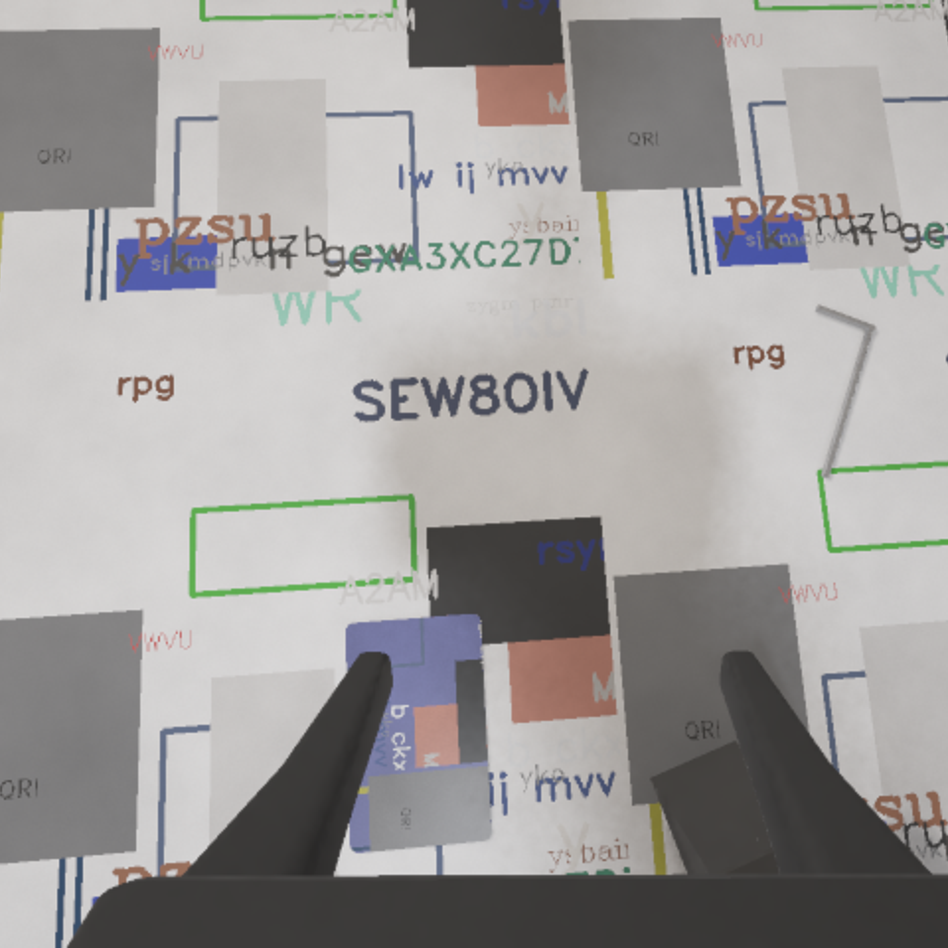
The horizontal offset in the image from the tool tip to the card is 2.0 inches left.
I need to move sideways to line up with the hex key, and the move is 5.1 inches right.
The lateral correction needed for the surface at (x=208, y=518) is to the left.
The gap from the gripper tips to the surface at (x=832, y=62) is around 12.8 inches.
